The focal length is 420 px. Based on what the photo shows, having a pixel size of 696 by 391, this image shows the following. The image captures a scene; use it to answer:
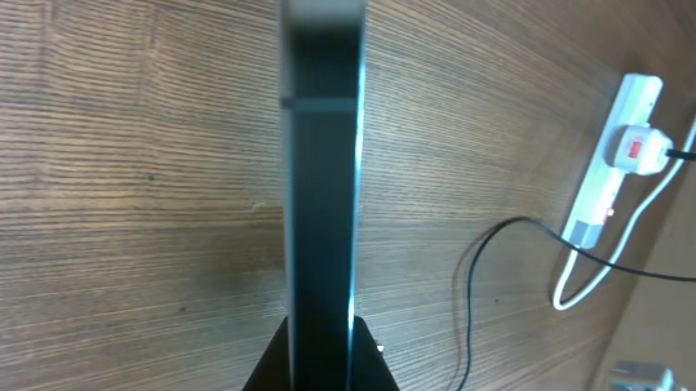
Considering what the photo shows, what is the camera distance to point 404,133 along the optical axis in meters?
0.293

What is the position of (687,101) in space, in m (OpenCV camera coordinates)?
(0.507, -0.141, 0.648)

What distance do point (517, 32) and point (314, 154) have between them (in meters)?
0.341

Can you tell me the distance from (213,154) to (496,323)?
1.326 ft

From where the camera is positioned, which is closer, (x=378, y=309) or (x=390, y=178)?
(x=390, y=178)

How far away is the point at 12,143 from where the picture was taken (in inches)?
6.15

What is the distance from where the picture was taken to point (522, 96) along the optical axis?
36.8 centimetres

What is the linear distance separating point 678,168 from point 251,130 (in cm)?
80.5

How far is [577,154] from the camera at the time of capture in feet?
1.558

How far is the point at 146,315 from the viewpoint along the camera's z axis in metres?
0.216

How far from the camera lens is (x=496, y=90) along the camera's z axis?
34.2cm

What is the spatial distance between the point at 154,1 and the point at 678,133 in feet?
2.548

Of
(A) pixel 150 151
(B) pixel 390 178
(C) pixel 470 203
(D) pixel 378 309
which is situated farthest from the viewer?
(C) pixel 470 203

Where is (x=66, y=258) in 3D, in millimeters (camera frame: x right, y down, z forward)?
(-128, 29, 182)

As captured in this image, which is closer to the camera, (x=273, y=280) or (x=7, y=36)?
(x=7, y=36)

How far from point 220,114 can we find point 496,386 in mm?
524

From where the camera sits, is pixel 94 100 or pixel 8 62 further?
pixel 94 100

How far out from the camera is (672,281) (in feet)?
2.573

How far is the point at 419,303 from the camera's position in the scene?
376mm

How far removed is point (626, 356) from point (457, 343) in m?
0.593

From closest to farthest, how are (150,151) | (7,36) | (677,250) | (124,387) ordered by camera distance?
(7,36), (150,151), (124,387), (677,250)

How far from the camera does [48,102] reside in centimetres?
16.0

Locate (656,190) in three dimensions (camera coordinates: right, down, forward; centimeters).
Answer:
(49.3, -0.8, 69.2)
